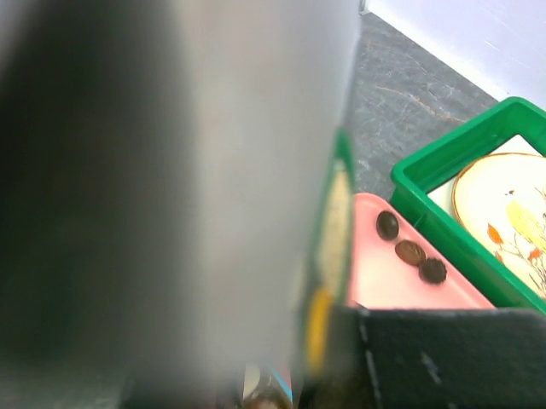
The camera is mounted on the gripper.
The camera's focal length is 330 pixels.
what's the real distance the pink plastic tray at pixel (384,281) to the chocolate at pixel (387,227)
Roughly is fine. approx. 0.06m
